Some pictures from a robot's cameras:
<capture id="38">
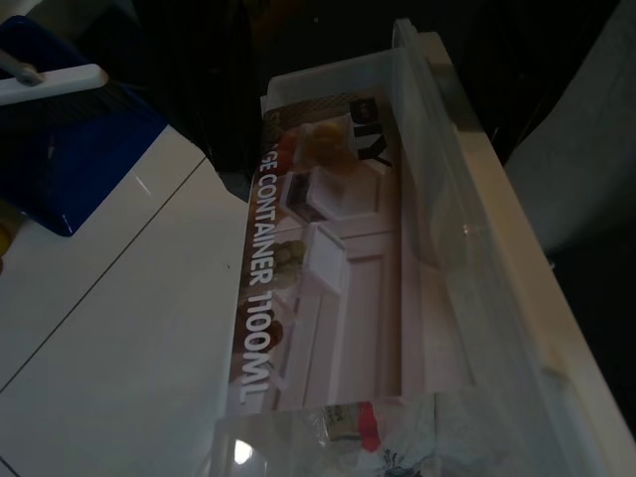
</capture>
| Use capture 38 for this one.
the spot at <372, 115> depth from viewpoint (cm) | 10.7 |
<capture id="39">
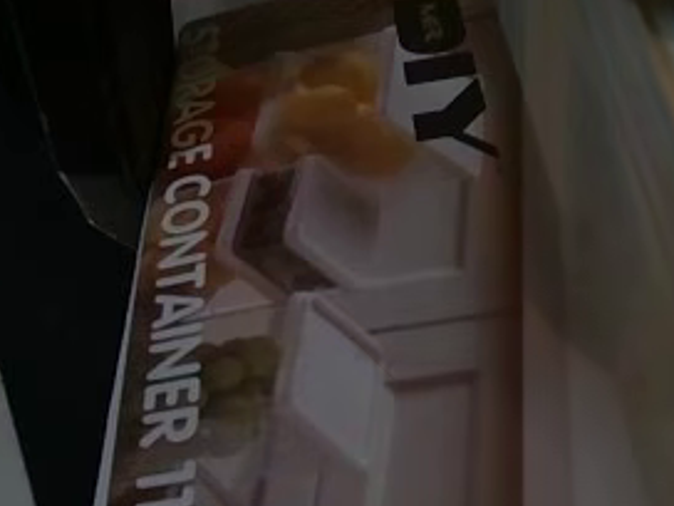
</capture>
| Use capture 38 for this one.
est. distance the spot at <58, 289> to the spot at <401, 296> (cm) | 46.3 |
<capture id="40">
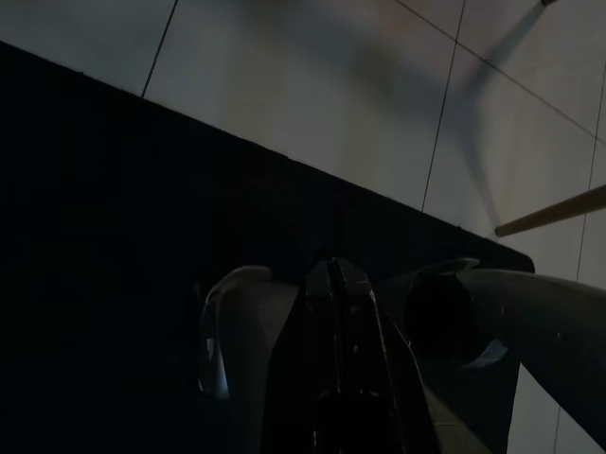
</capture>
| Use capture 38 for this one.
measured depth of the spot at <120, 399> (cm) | 41.2 |
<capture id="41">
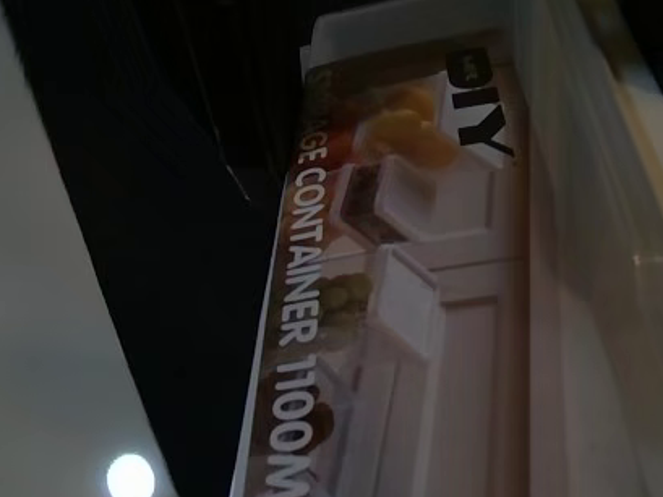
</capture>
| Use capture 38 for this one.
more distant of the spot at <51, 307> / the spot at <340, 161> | spot at <51, 307> |
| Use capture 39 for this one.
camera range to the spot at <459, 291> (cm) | 8.7 |
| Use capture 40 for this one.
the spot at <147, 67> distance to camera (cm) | 57.2 |
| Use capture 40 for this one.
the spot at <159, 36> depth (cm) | 58.5 |
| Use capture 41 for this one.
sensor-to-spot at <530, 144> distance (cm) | 10.2 |
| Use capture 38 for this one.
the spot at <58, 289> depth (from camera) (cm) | 43.2 |
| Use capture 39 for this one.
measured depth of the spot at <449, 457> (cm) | 7.8 |
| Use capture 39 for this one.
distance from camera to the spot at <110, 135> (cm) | 8.9 |
